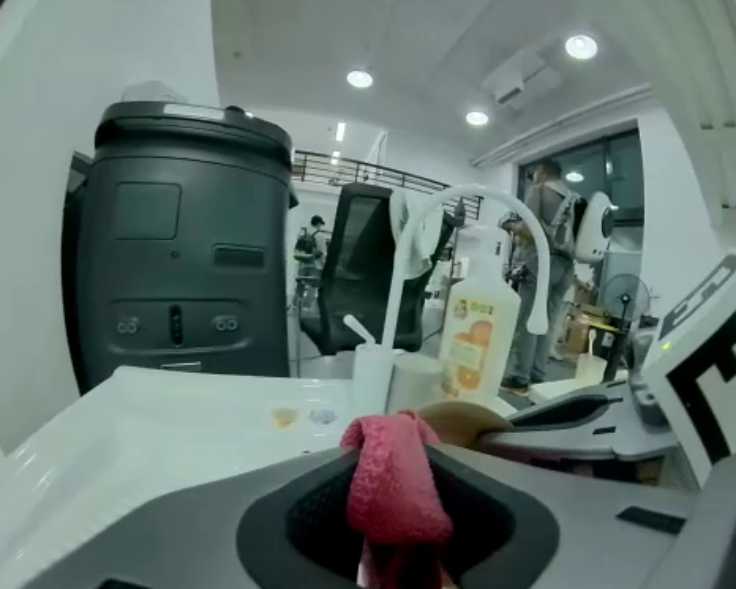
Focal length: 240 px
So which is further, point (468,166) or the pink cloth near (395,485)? point (468,166)
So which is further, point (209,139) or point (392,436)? point (209,139)
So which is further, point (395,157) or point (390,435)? point (395,157)
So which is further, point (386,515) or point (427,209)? point (427,209)
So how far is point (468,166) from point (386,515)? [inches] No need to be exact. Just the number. 314
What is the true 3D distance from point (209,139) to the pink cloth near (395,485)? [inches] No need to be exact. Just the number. 27
